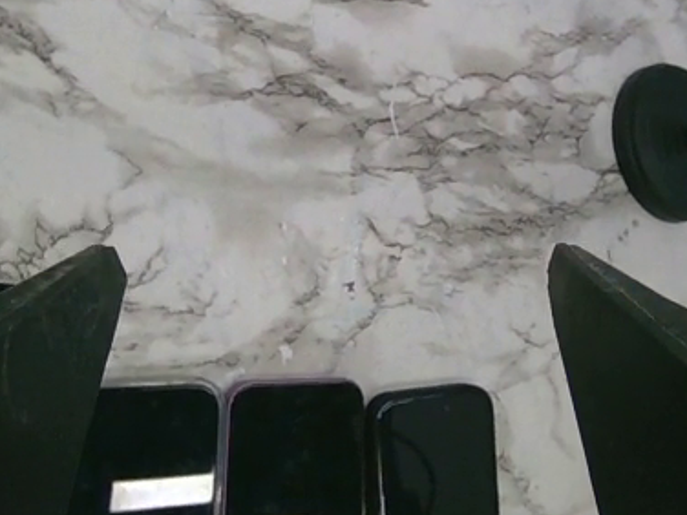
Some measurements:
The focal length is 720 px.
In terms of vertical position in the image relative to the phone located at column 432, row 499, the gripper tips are further up.
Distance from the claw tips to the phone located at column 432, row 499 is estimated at 10 in.
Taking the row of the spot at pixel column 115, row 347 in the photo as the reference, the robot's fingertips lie above it.
